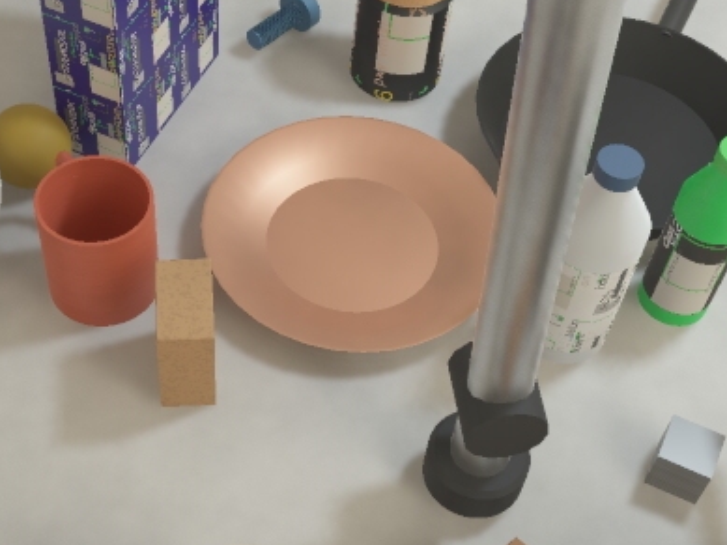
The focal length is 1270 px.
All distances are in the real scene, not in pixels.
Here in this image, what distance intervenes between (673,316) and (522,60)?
450mm

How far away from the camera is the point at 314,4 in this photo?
1116 millimetres

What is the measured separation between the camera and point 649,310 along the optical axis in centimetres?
97.5

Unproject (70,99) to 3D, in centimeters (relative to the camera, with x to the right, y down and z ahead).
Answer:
(-22.8, -13.4, 98.0)

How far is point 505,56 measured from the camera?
1.084 meters

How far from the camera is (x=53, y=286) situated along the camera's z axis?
913 millimetres

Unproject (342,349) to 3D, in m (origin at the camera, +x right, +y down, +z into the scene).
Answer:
(-0.015, 0.055, 0.903)

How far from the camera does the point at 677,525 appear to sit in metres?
0.868

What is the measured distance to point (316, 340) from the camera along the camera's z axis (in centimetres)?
90.8

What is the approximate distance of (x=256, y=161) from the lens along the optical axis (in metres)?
1.014

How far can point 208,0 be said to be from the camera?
41.09 inches

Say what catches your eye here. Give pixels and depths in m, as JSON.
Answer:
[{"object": "box", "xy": [185, 333], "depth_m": 0.828}, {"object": "ball", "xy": [27, 142], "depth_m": 0.951}, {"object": "bolt", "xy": [286, 17], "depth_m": 1.111}]
